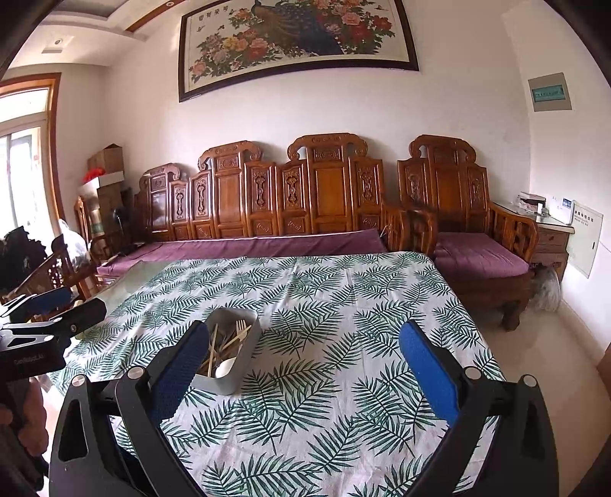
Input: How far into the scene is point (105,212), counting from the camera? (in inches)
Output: Around 57.9 inches.
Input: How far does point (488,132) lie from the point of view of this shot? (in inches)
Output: 44.8 inches or so.
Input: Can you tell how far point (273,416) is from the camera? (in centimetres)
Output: I'd say 32.4 centimetres.
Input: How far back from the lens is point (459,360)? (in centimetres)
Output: Close to 36.7 centimetres.
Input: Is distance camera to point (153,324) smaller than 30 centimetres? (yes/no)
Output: no
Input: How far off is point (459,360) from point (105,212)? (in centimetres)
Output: About 239.6 centimetres.
